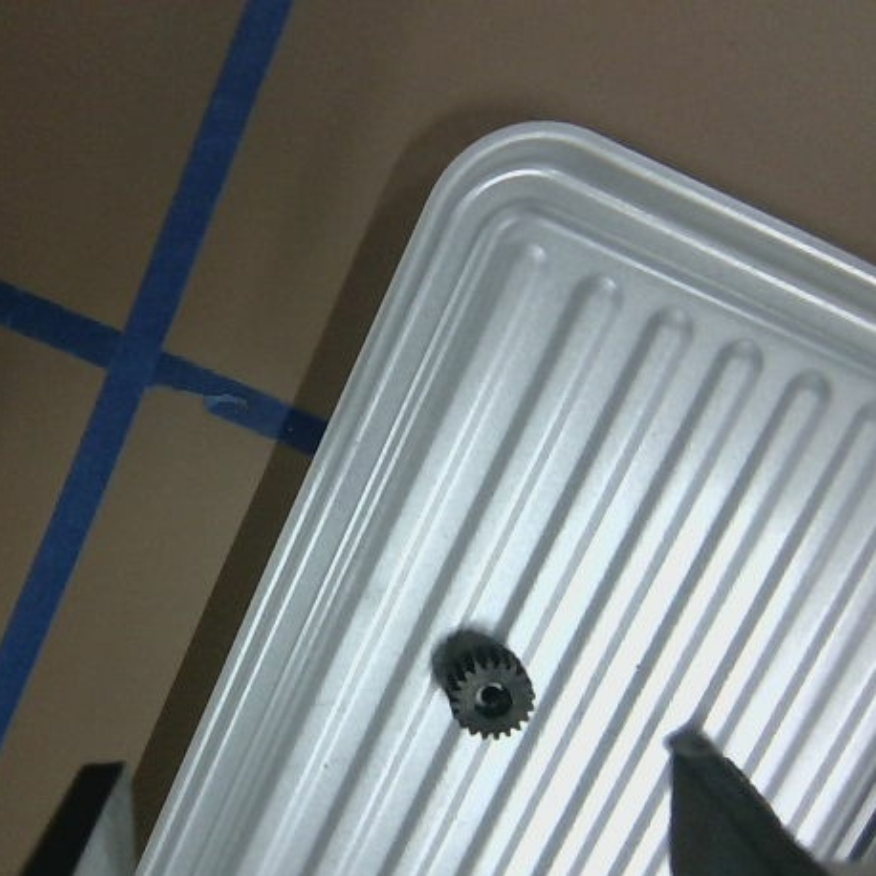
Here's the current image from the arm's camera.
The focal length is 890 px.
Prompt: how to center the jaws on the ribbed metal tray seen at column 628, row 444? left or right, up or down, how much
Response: 6.3 cm right, then 5.4 cm up

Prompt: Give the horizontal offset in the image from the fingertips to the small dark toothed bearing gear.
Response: 2.9 cm right

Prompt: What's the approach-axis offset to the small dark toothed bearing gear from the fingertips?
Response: approx. 6.8 cm

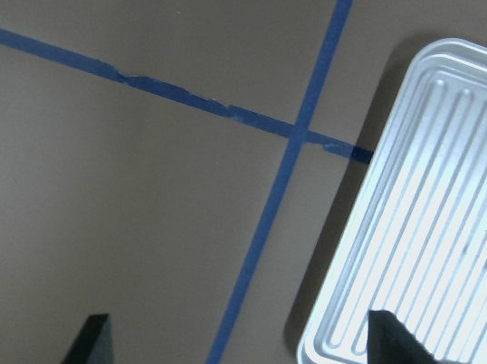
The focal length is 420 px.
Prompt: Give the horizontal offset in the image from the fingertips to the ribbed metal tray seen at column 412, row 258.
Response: 13.6 cm right

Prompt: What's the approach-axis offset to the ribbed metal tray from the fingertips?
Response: approx. 14.1 cm

